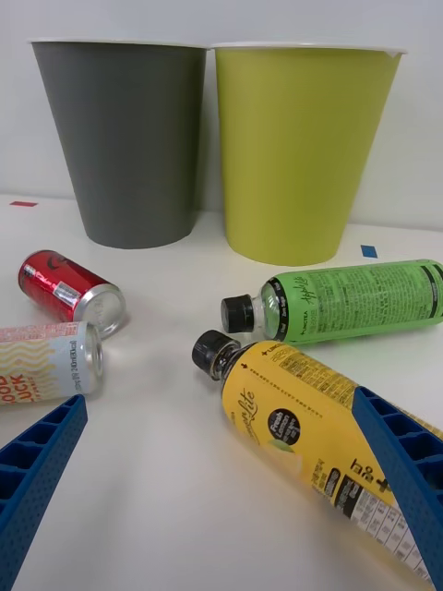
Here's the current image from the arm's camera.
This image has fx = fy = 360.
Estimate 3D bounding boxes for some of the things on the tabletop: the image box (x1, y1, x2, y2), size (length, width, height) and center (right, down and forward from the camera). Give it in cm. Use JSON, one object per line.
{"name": "yellow bottle", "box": [192, 331, 430, 580], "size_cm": [16.8, 4.5, 6.4], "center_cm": [4.3, 7.7, 21.6]}

